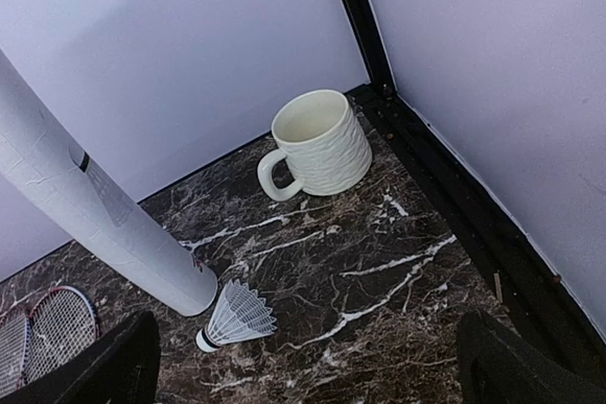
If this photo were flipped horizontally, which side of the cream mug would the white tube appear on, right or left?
right
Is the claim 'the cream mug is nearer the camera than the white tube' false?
yes
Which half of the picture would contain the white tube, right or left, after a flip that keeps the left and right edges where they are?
left
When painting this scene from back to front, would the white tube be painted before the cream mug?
no
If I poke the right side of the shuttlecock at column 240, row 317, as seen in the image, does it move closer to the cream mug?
no
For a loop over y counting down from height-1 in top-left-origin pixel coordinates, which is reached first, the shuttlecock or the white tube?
the shuttlecock
